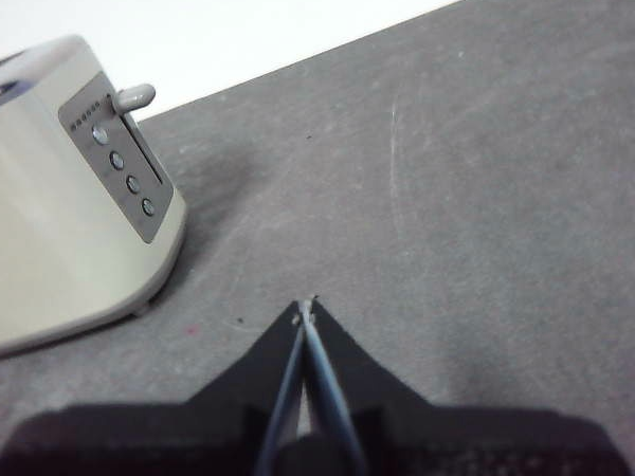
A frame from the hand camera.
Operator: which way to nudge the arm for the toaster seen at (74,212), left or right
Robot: left
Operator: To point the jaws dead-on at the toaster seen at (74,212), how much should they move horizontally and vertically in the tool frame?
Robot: left 150 millimeters and down 35 millimeters
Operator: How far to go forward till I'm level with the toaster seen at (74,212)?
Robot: 188 millimeters
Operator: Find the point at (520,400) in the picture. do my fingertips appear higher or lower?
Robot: higher
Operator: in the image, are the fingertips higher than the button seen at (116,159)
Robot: no
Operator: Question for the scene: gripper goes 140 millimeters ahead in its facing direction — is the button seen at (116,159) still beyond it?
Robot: yes
